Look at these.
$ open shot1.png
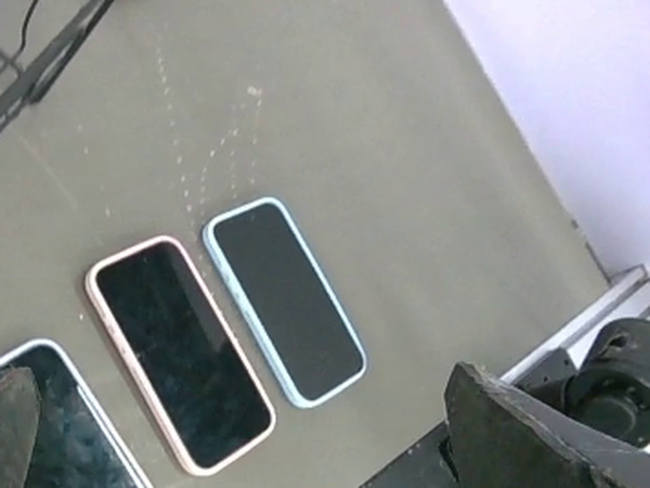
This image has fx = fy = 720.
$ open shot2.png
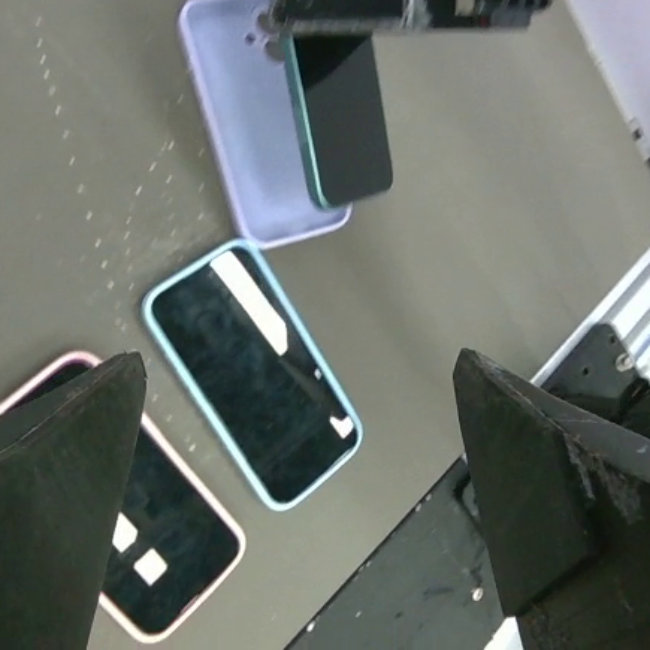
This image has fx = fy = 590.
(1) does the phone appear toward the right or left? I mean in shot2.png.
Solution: left
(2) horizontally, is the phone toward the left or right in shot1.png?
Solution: left
